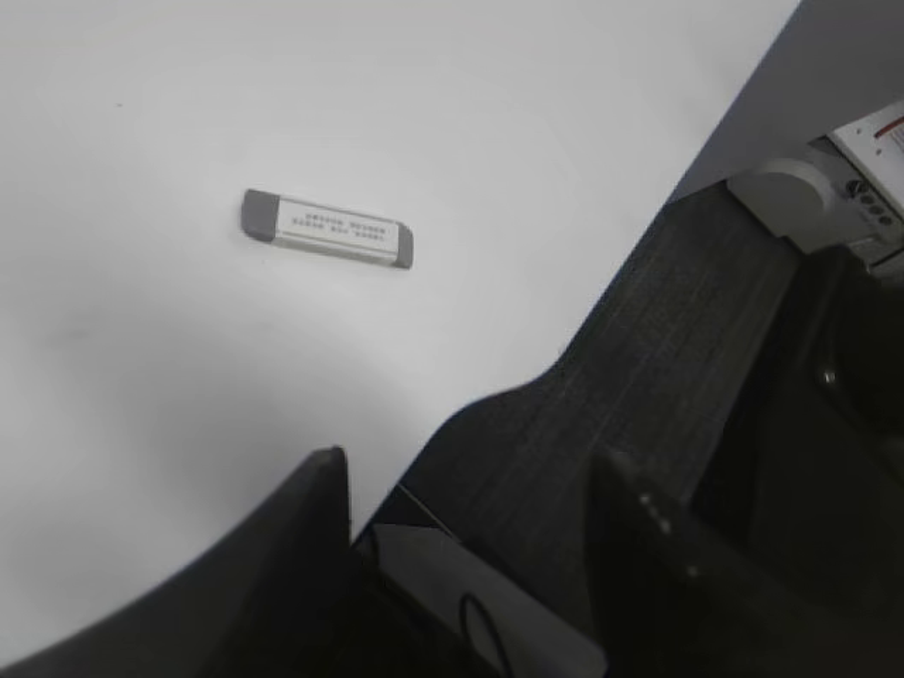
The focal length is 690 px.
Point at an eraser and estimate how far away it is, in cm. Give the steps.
Location: (328, 229)
Edges: (241, 211), (413, 251)
Apparent size = √((413 - 241)² + (251 - 211)²) = 177 px
Actual size ≈ 6.4 cm
Distance from the camera = focal length × actual size / apparent size = 690 × 6.4 / 177 = 24.9 cm
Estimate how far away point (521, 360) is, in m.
0.281
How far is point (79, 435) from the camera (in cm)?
20.5
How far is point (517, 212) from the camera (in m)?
0.295
